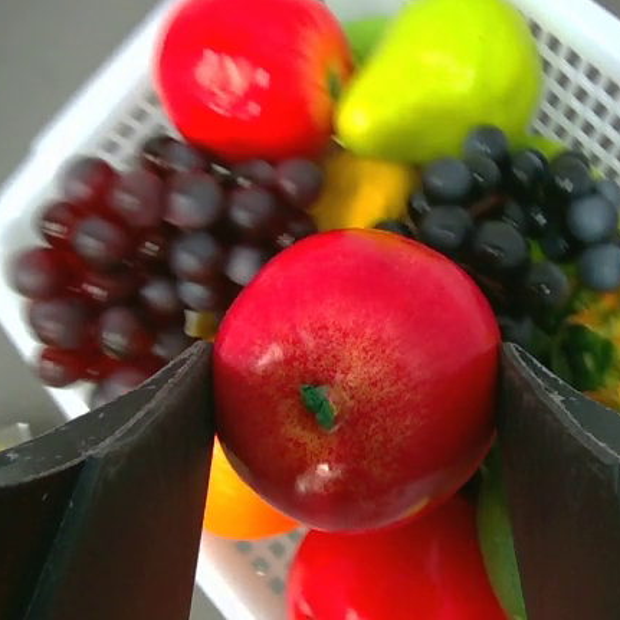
Which way should the camera pan to push the light-green pear out of the frame as quickly as possible: left or right?
Answer:
left
Does the light-green pear fail to be farther from the lens than the red apple?
Answer:
no
If you swept your eyes up from the bottom edge of the picture, which of the light-green pear or the red apple would you come to first?
Answer:
the red apple
With only the camera's flash lighting them and equally reflective surfaces, which should I tell someone will look brighter, the light-green pear or the red apple?
Answer:
the red apple
In top-left-origin pixel coordinates, would checking whether the y of the red apple is below the y of the light-green pear numerically return true?
Answer:
no
Does a rightward nudge carry the light-green pear away from the centre or toward the centre of the image?
Answer:
away from the centre
